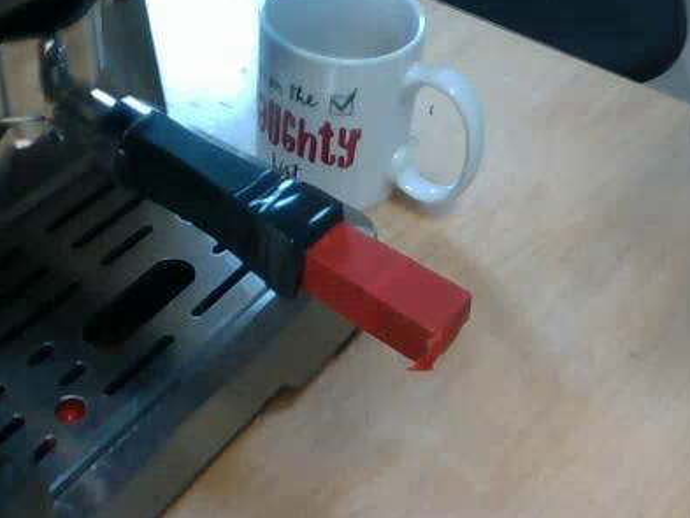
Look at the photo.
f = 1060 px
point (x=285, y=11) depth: 0.538 m.
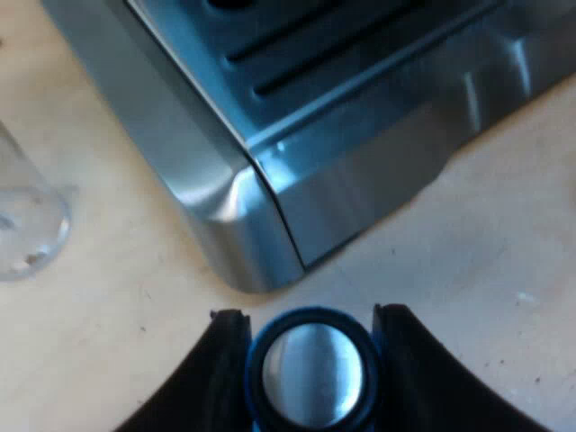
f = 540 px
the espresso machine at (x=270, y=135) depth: 0.152 m.
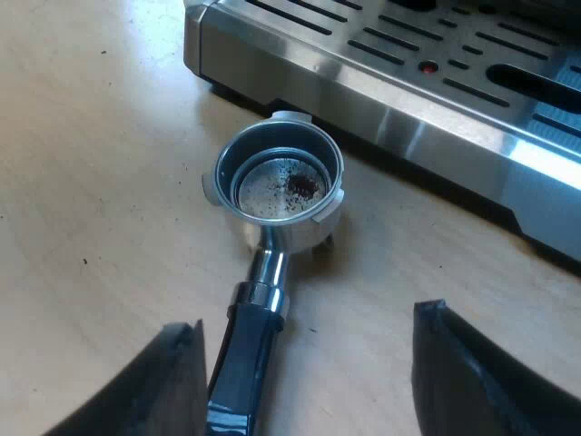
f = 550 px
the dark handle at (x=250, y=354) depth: 0.230 m.
